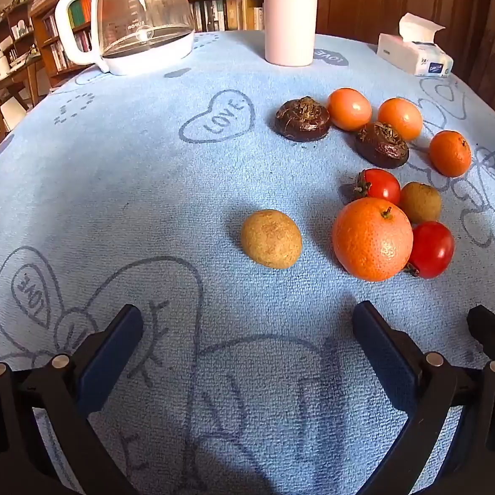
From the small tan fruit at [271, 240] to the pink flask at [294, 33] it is 27 cm.
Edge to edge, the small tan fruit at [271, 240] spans 3 cm.
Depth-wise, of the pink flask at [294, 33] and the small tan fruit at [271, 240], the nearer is the small tan fruit.
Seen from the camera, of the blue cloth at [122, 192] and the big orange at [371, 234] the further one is the blue cloth.
